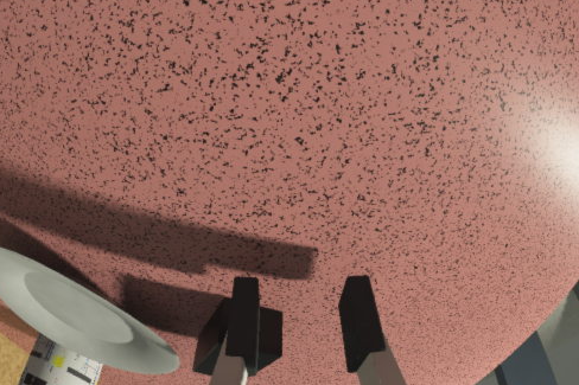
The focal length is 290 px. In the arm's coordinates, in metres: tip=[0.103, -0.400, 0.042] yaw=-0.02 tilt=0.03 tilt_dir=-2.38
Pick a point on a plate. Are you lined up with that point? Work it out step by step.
Plate: pixel (75, 314)
Going straight down, the gripper lands at: (300, 271)
Gap right in the image ≈ -0.146 m
Gap up in the image ≈ -0.069 m
Image right, in the arm's axes = (cos(yaw), sin(yaw)) = (cos(-0.02), sin(-0.02)) = (1.000, -0.020)
Image up, in the arm's axes = (-sin(yaw), cos(yaw)) = (0.020, 1.000)
Move = gap right · image right + gap up · image up = -0.146 · (1.000, -0.020) + (-0.069) · (0.020, 1.000) = (-0.147, -0.066) m
Target = tip + move = (0.103, -0.400) + (-0.147, -0.066) = (-0.044, -0.466) m
Distance to move = √((-0.147)² + (-0.066)²) = 0.161 m
Lined up (within 0.02 m)? 0.161 ≥ 0.02, so no
